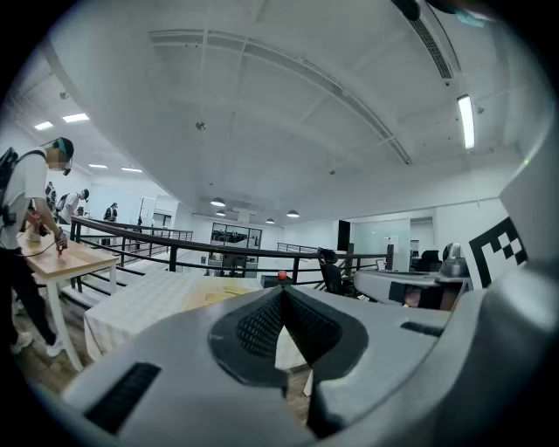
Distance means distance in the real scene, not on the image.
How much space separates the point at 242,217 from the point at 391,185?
675.2 cm

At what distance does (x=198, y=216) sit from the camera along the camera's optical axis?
6.514 metres

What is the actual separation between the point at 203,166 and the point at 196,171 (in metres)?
0.491

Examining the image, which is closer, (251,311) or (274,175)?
(251,311)

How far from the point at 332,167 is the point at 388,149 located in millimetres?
1712

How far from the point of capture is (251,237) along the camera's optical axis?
25.020ft

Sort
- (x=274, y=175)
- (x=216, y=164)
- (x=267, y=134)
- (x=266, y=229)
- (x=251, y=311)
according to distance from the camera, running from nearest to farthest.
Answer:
1. (x=251, y=311)
2. (x=267, y=134)
3. (x=216, y=164)
4. (x=274, y=175)
5. (x=266, y=229)

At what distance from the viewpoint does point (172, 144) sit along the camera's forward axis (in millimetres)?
2467

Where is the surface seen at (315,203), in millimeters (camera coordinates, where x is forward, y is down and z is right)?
(5574, -797, 1488)

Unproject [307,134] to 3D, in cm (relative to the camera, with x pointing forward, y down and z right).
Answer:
(284.3, -213.1, 64.7)

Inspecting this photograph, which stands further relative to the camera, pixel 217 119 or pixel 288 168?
pixel 288 168

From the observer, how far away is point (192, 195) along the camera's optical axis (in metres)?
5.145

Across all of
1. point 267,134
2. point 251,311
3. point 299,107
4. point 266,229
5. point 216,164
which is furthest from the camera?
point 266,229

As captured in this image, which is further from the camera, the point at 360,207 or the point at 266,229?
the point at 266,229

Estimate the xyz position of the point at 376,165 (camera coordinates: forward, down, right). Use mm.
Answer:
(3349, -1744, 2924)

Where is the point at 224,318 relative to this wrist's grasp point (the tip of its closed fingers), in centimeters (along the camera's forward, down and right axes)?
(-5.0, 0.0, -3.9)

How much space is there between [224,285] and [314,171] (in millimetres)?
4244

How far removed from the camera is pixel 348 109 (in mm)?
1984

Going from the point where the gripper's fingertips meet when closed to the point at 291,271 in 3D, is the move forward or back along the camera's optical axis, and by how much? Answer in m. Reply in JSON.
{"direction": "forward", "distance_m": 1.576}

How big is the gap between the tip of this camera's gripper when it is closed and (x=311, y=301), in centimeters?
3.3

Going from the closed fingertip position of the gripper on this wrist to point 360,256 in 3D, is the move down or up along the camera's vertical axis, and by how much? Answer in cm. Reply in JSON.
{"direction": "down", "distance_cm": 59.8}

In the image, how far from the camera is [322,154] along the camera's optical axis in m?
3.442

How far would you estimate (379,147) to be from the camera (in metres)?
2.677

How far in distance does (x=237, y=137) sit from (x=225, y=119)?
0.590 meters

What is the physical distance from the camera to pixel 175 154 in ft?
9.143

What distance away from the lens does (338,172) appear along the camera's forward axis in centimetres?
407.2

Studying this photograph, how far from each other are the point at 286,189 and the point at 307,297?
555.7 cm
